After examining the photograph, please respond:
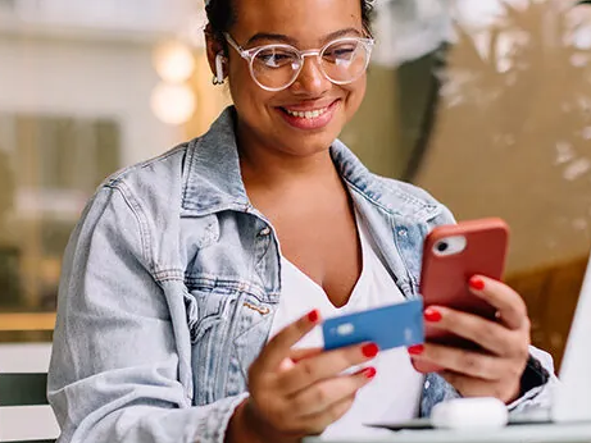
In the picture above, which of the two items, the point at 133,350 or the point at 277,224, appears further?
the point at 277,224

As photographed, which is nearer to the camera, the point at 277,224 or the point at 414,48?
the point at 277,224

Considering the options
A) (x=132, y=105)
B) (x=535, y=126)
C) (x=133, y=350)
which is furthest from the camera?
(x=132, y=105)

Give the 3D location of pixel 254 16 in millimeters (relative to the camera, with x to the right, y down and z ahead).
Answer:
(-50, -249, 1354)

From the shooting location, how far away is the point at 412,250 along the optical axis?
1496 millimetres

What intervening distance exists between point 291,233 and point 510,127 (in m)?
1.96

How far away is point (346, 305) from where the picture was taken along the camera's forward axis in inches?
55.2

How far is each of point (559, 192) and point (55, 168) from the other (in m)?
2.37

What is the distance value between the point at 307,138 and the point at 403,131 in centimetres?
200

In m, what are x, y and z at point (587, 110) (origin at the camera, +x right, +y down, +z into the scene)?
(0.85, -0.32, 3.28)

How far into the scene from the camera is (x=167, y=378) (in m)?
1.23

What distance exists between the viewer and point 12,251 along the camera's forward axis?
471cm

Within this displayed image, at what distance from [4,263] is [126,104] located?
86cm

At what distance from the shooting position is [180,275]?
1288 mm

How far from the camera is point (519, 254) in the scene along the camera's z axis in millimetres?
3191

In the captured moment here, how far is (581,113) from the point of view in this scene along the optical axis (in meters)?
3.28

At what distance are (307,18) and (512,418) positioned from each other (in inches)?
21.7

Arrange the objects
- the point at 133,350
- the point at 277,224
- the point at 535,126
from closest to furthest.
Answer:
the point at 133,350 < the point at 277,224 < the point at 535,126

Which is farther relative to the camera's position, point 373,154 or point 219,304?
point 373,154

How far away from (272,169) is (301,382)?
0.63 meters

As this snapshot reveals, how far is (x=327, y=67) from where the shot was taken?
135 centimetres

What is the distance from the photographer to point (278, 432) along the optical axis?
0.94m

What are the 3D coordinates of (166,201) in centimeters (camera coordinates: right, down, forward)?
(-16, -2, 135)
